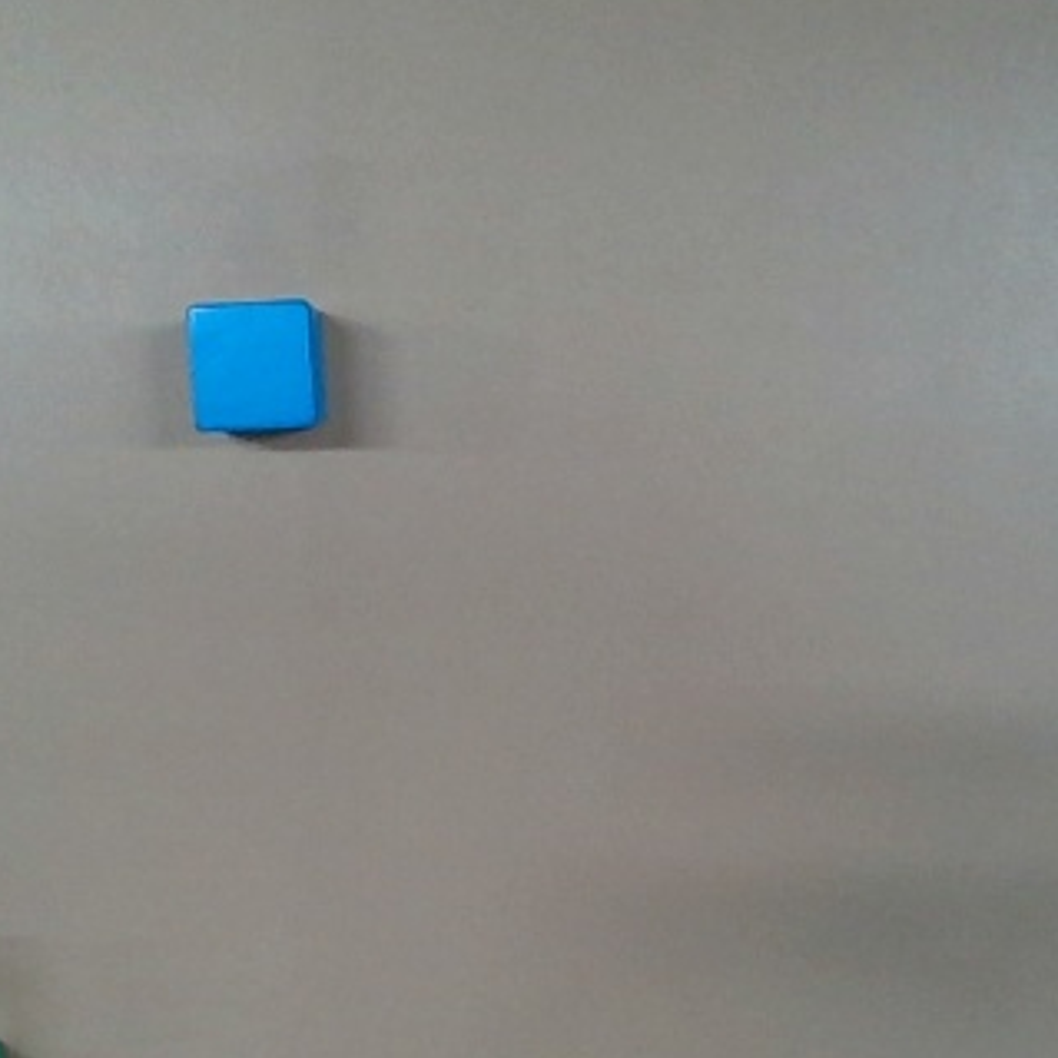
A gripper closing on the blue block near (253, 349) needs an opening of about 5.0 centimeters.
